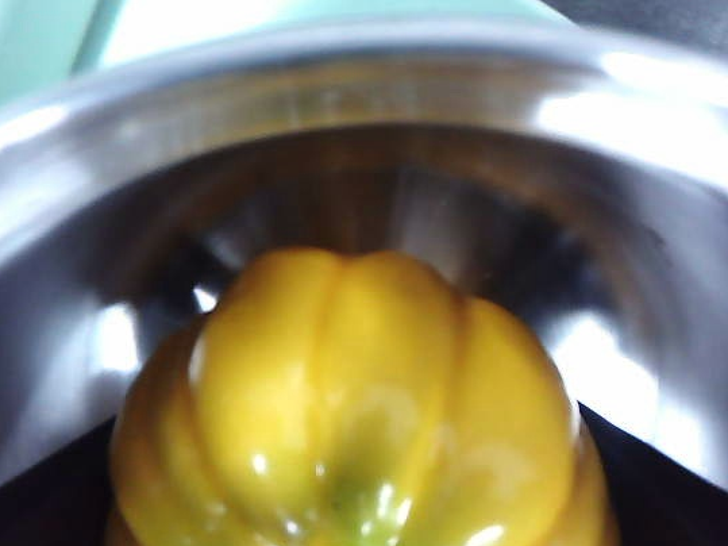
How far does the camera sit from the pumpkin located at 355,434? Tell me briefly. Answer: About 0.075 m from the camera.
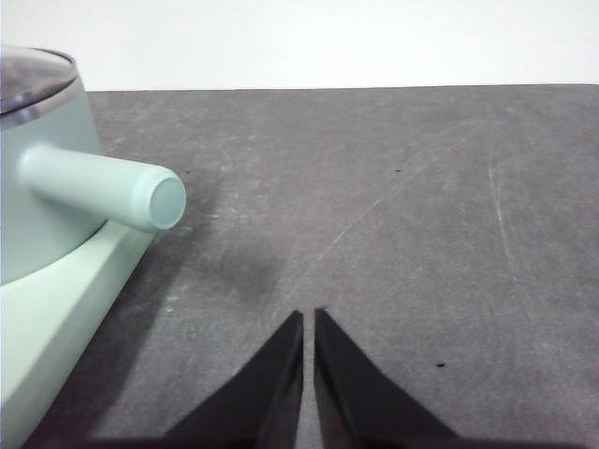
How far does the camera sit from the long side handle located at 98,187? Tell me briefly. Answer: About 0.193 m from the camera.
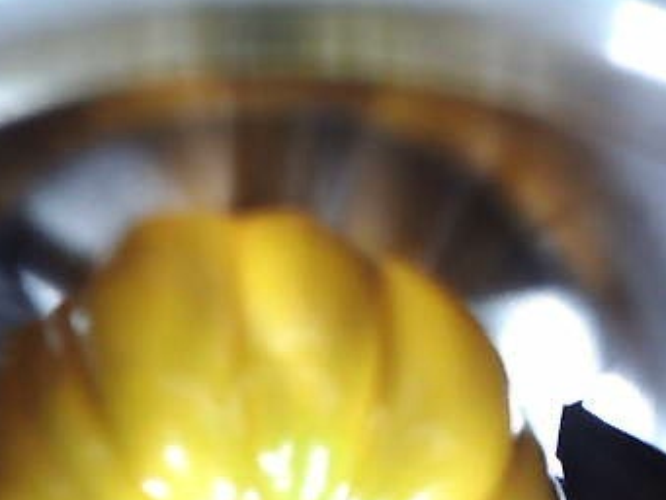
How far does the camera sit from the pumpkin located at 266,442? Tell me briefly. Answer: About 0.095 m from the camera.
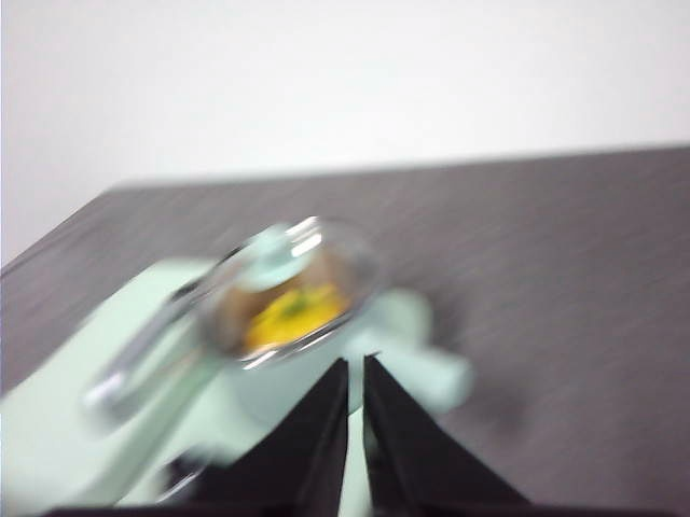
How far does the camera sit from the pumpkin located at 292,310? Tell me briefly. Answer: About 0.420 m from the camera.
